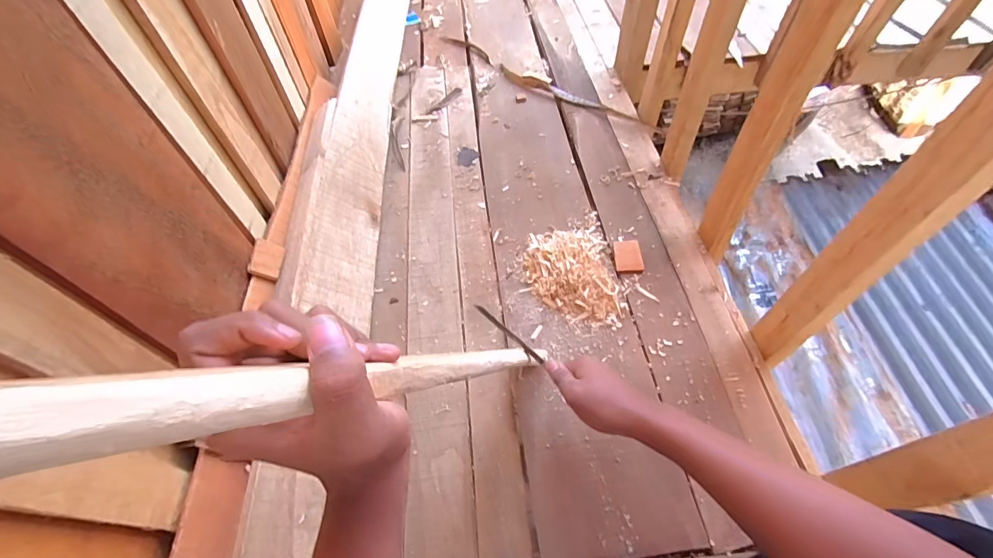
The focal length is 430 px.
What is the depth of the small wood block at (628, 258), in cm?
72.2
